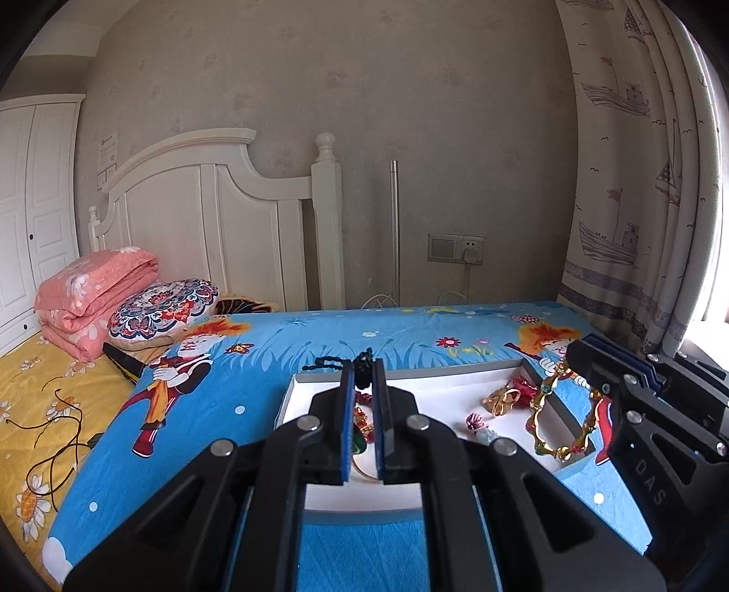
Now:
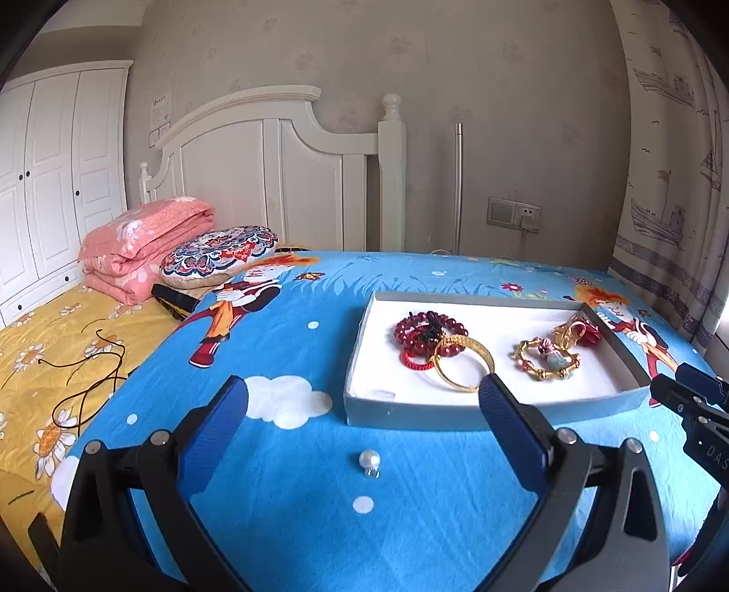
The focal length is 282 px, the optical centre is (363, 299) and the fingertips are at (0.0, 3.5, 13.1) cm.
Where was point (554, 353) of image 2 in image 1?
[484, 428]
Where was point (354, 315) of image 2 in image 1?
[278, 398]
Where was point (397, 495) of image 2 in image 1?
[317, 583]
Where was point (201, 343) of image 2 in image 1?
[141, 429]
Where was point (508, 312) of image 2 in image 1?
[436, 382]
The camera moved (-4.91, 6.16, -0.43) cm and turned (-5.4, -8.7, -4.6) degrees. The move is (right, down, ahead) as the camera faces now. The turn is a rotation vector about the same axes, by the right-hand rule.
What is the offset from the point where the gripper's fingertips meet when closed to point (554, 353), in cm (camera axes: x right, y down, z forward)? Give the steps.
Same point in image 1: (484, 428)
Lens distortion: too large to triangulate
Depth ≈ 23.6 cm
Right of the camera ≈ 19.5 cm
Down from the camera ≈ 5.5 cm
Offset = (right, down, depth) - fingertips = (19.5, 5.5, 23.6) - (0.0, 3.5, 13.1) = (19.5, 2.0, 10.5) cm
Between the fingers? no
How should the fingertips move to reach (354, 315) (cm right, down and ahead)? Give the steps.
Same point in image 1: (278, 398)
Lens distortion: too large to triangulate
Depth ≈ 34.5 cm
Right of the camera = (x - centre x) · depth / focal length = (354 - 363) · 34.5 / 282 = -1.1 cm
Down from the camera = (y - centre y) · depth / focal length = (315 - 299) · 34.5 / 282 = 2.0 cm
Offset = (right, down, depth) - fingertips = (-1.1, 2.0, 34.5) - (0.0, 3.5, 13.1) = (-1.1, -1.5, 21.4) cm
Between the fingers? no
